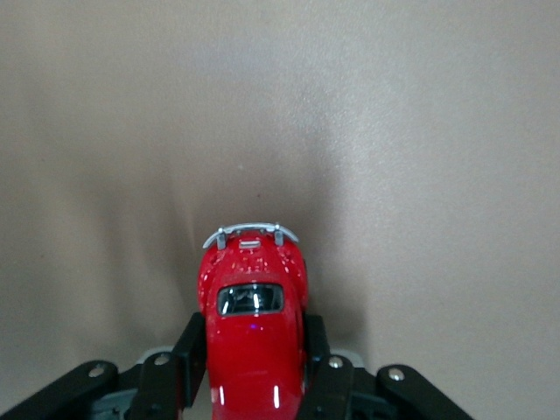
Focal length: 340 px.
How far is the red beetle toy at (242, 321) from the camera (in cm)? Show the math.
True size ≈ 3.7 cm
Edges: (206, 321), (302, 321)
Apparent size = 302 - 206 = 96 px
Distance from the camera = focal length * true size / apparent size = 340 * 3.7 / 96 = 13.1 cm
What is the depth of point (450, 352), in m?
0.16
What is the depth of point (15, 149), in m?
0.15
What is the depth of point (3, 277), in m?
0.15
